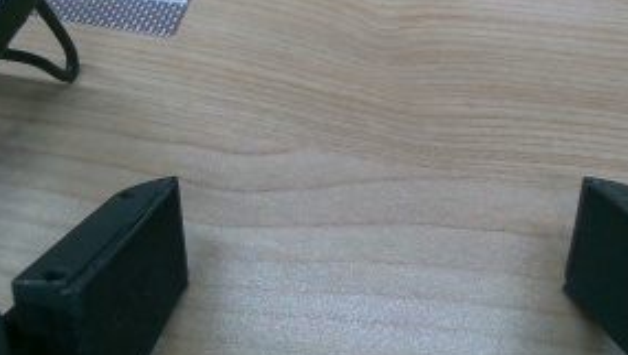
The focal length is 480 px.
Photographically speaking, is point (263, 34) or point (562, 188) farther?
point (263, 34)

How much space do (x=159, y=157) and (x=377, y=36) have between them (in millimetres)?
67

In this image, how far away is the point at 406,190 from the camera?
0.111m

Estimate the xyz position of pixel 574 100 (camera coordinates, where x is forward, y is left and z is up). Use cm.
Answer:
(12.1, -6.8, 2.0)

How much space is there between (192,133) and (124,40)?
0.039 metres

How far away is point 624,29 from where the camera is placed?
0.132 metres

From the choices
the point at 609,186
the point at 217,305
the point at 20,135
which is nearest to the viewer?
the point at 609,186

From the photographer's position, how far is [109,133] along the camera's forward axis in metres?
0.122

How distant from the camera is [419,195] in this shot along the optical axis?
0.110 meters

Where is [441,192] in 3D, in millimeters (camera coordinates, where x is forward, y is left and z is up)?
(110, -30, -4)

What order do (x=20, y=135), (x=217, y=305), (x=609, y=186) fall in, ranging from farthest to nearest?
(x=20, y=135) > (x=217, y=305) > (x=609, y=186)

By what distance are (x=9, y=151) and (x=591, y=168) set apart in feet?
0.465

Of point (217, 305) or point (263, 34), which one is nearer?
point (217, 305)

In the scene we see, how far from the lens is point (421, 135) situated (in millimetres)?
118

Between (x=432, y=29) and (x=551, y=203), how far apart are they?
0.059 m

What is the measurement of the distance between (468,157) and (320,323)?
52 millimetres

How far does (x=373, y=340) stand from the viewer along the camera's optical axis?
0.096 m

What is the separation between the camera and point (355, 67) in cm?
12.9

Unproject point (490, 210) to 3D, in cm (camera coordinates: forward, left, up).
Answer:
(10.8, -4.0, -0.8)

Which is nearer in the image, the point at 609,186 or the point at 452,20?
the point at 609,186

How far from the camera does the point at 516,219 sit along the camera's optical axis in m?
0.106

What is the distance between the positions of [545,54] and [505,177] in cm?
4.2

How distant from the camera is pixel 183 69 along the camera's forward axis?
13.0cm
